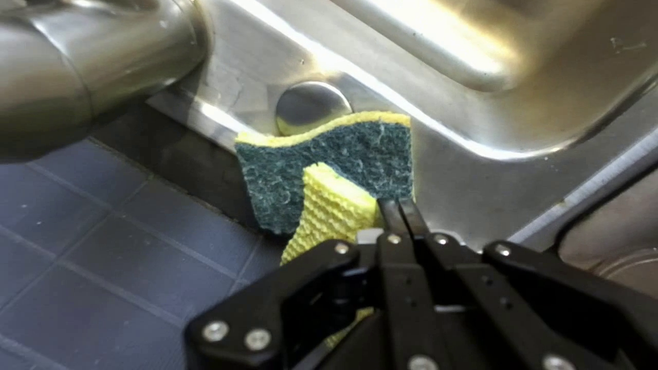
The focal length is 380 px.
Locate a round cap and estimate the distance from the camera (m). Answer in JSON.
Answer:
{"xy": [311, 105], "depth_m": 0.235}

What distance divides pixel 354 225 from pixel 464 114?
13.2cm

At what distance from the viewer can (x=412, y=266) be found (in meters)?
0.104

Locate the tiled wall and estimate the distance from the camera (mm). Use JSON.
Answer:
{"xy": [129, 246], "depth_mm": 254}

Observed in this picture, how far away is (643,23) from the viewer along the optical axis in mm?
208

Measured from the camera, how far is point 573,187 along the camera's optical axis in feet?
0.733

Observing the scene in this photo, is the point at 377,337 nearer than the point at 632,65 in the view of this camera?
Yes

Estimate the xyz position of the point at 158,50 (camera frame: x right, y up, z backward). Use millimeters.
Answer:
(-84, 66, -184)

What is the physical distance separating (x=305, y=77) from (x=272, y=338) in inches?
6.86

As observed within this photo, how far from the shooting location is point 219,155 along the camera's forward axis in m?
0.275

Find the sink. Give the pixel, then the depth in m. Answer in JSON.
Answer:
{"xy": [462, 190], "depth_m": 0.248}

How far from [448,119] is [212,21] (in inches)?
6.10

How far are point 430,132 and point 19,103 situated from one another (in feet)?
0.645

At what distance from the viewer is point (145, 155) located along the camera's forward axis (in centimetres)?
28.6

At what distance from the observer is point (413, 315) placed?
3.29 inches

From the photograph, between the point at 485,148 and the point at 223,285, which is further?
the point at 223,285

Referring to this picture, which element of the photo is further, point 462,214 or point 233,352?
point 462,214

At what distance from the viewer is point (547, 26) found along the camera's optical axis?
28.0 cm

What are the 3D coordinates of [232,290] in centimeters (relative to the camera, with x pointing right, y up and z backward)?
(-7.0, -7.7, -27.3)

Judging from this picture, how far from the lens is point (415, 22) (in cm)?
29.5
